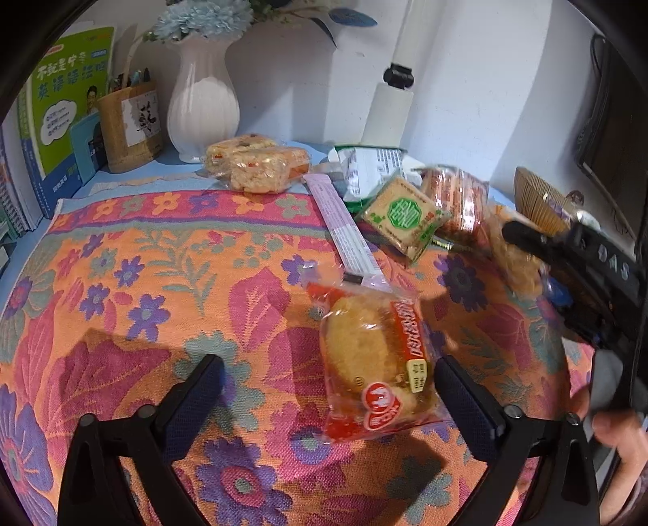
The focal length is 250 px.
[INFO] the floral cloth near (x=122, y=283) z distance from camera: 12 cm
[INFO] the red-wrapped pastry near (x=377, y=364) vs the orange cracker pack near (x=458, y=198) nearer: The red-wrapped pastry
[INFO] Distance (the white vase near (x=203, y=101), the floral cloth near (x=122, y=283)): 21 cm
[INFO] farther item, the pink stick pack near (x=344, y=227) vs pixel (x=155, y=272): The pink stick pack near (x=344, y=227)
